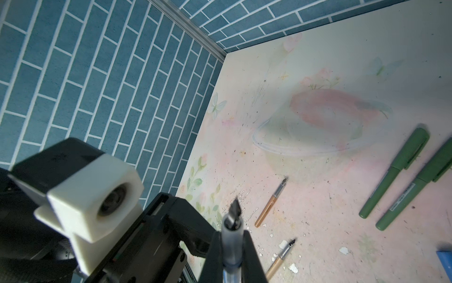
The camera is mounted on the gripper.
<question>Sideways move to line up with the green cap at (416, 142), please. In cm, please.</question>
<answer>Right by 25.6 centimetres</answer>
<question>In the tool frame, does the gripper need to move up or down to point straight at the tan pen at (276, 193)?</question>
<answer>Down</answer>
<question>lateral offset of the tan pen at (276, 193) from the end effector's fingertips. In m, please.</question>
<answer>Right by 0.104 metres</answer>
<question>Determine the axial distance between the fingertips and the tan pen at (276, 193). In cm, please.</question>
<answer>About 20.3 centimetres</answer>
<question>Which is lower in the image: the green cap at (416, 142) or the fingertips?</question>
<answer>The fingertips</answer>
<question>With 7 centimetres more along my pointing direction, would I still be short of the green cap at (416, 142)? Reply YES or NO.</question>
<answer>YES</answer>
